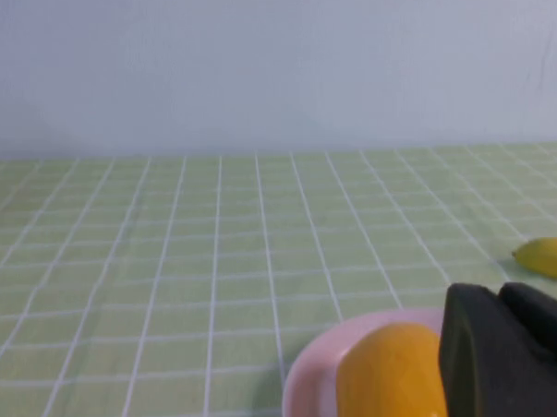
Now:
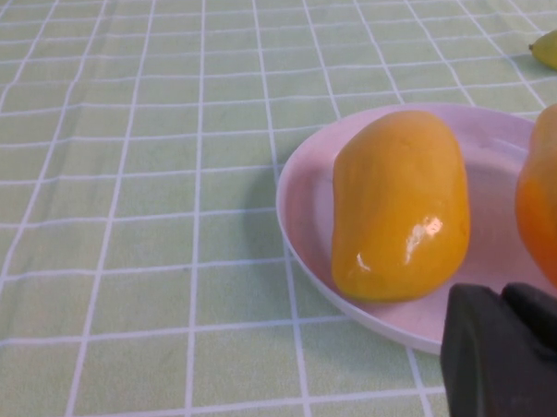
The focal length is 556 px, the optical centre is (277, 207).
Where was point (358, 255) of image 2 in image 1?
out of view
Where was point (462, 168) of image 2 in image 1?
hidden
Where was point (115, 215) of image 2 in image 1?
[128, 416]
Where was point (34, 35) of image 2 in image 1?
[64, 239]
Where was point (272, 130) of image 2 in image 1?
[278, 330]
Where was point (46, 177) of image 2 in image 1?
[65, 378]
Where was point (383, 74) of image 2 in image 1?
[380, 275]
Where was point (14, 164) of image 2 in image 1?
[35, 365]
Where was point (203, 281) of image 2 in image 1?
out of view
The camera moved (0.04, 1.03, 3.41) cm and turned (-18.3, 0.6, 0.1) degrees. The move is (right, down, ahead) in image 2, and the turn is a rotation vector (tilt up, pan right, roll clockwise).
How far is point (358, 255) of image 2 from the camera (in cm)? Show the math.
Same point in image 1: out of view, so can't triangulate
Estimated depth ≈ 23.0 cm
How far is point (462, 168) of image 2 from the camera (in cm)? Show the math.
Same point in image 1: hidden, so can't triangulate
Estimated depth ≈ 26.4 cm
